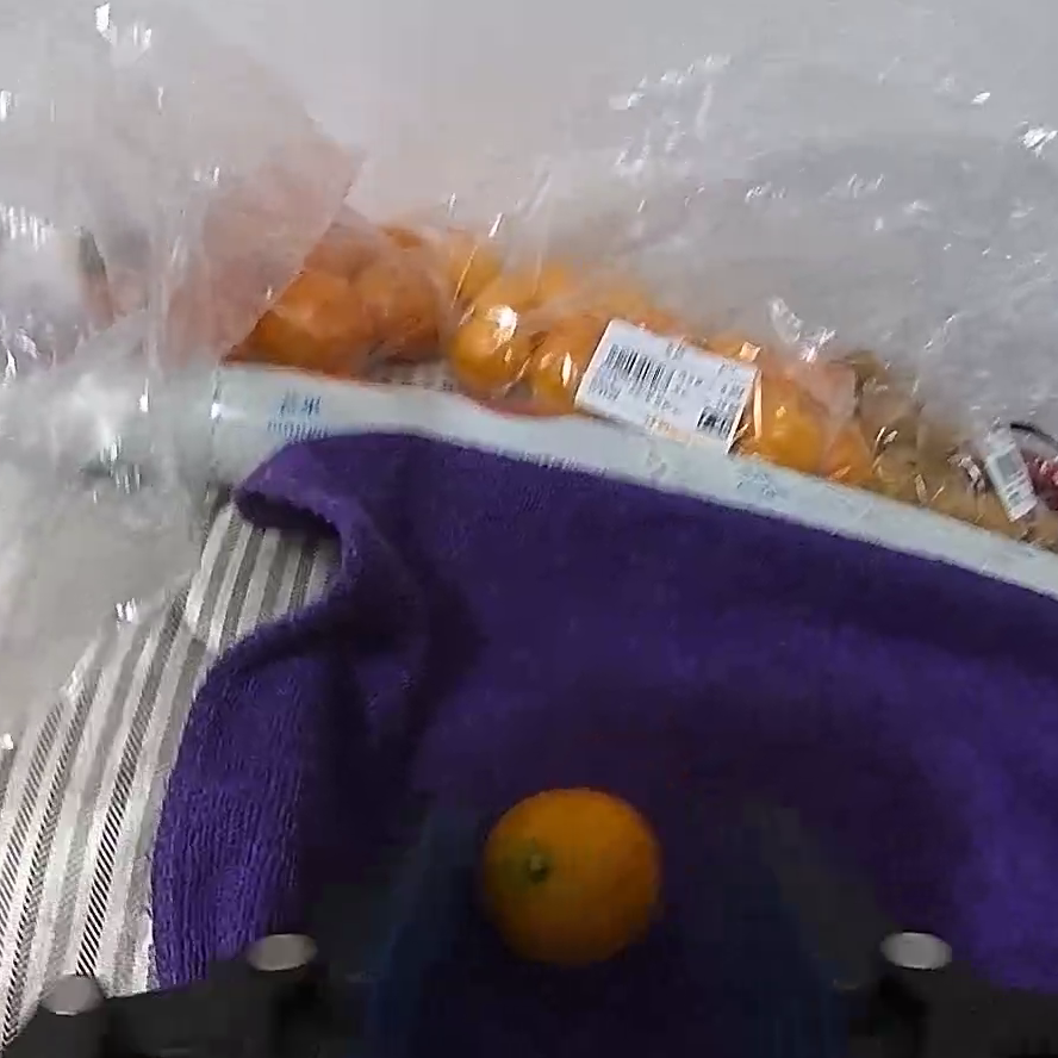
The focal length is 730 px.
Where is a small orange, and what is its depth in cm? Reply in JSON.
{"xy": [572, 865], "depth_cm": 10.8}
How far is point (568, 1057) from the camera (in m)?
0.122
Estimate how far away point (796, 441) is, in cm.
24.3
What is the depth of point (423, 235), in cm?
25.5
